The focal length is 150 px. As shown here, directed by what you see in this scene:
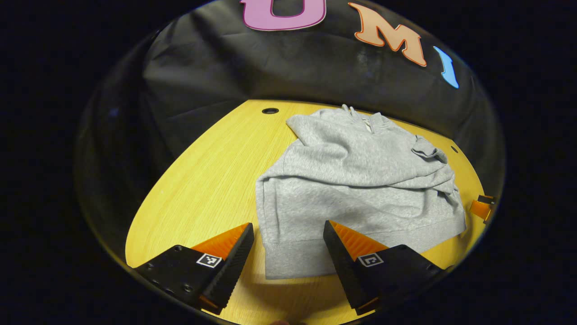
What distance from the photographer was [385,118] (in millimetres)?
348

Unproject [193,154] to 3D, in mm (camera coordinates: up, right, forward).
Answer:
(25, -207, 267)

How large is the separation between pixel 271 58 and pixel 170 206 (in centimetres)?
53.0

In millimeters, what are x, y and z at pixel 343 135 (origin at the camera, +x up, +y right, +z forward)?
(54, 92, 221)

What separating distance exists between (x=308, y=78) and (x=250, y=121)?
0.268 meters

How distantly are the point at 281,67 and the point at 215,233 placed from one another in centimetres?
53.1

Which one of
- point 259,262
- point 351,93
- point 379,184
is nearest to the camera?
point 259,262

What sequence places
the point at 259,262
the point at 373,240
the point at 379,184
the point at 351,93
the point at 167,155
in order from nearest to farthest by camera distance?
1. the point at 373,240
2. the point at 259,262
3. the point at 379,184
4. the point at 351,93
5. the point at 167,155

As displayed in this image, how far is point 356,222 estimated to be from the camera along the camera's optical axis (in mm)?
149

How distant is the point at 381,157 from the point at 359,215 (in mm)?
112

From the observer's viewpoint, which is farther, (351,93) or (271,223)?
(351,93)

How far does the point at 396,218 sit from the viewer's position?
14.0cm

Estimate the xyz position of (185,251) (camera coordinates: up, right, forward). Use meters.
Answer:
(-0.068, -0.071, 0.061)

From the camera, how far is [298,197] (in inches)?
7.28

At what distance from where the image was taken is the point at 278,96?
0.490 metres

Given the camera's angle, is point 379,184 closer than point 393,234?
No

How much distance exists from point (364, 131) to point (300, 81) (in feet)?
0.959

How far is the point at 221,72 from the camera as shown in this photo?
0.384 metres

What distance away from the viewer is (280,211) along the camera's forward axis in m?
0.170

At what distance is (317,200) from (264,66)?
0.492m

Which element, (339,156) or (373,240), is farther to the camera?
(339,156)

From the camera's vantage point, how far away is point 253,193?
19.9 centimetres

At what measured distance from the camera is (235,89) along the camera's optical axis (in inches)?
18.02
